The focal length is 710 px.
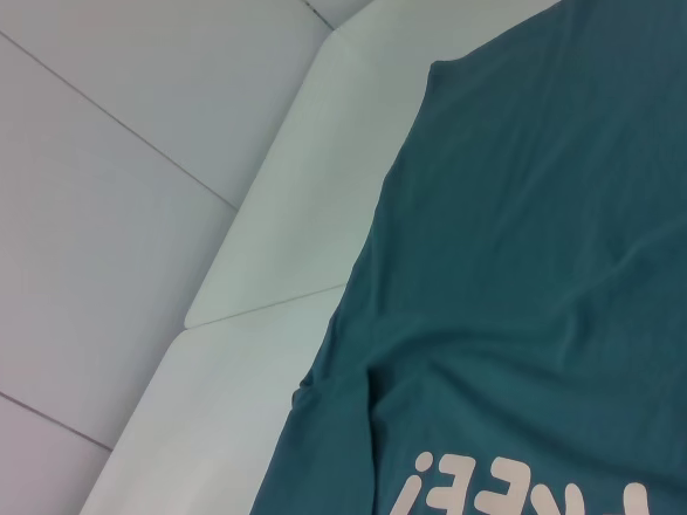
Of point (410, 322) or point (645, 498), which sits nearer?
point (645, 498)

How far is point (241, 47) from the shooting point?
1110 millimetres

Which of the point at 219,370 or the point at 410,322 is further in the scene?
the point at 219,370

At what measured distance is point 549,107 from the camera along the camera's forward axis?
22.37 inches

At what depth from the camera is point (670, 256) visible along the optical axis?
393mm

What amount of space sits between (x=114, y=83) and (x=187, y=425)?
0.49m

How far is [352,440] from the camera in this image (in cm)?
50.6

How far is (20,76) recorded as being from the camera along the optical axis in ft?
2.91

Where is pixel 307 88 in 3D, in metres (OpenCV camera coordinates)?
(-0.059, -0.274, 1.152)

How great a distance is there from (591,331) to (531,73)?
296 mm

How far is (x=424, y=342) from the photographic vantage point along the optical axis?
0.51m

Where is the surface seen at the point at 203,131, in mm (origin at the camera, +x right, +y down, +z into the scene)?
(-206, -185, 1046)

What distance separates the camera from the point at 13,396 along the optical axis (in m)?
0.84

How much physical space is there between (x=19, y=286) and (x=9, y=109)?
0.22 metres

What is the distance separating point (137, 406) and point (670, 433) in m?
0.74

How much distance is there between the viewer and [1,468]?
82.2 cm

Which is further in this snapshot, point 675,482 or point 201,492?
point 201,492
